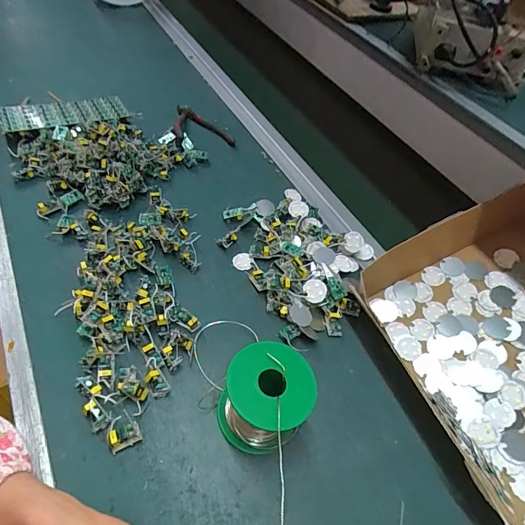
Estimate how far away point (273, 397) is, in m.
0.29
